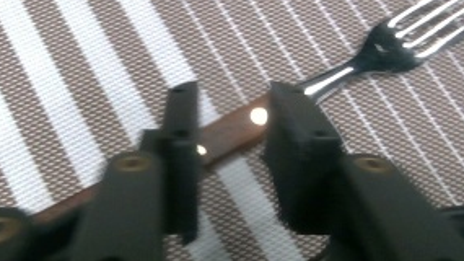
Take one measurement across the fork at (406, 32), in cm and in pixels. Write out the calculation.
Physical size ≈ 2.3 cm
Edges: (396, 14), (423, 61)
Size in pixels = √((423 − 396)² + (61 − 14)²) = 54 px
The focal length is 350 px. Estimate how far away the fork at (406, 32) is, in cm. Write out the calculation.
Distance from the camera = focal length × physical size ÷ size in pixels = 350 × 2.3 ÷ 54 = 14.9 cm
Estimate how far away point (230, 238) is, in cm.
12.1
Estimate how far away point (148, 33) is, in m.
0.14
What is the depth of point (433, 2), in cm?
15.1
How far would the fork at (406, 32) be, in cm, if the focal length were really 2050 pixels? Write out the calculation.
Distance from the camera = focal length × physical size ÷ size in pixels = 2050 × 2.3 ÷ 54 = 87.3 cm
